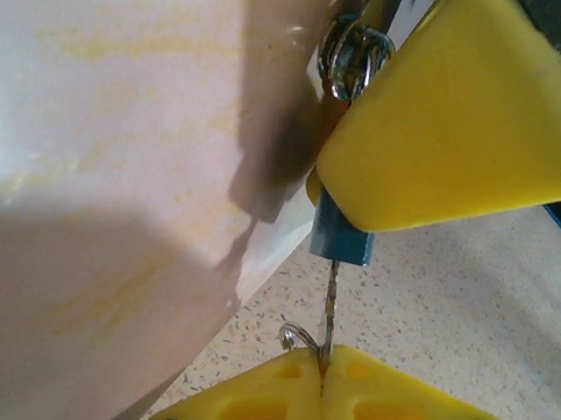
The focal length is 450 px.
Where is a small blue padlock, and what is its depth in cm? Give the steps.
Pixel: (343, 240)
Edges: (314, 223), (371, 234)
Apparent size = √((371 - 314)² + (234 - 223)²) = 58 px
Real size ≈ 1.0 cm
Distance from the camera = focal length × real size / apparent size = 450 × 1.0 / 58 = 7.8 cm
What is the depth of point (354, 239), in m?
0.076
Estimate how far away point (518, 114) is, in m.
0.061
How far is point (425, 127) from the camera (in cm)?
6.5
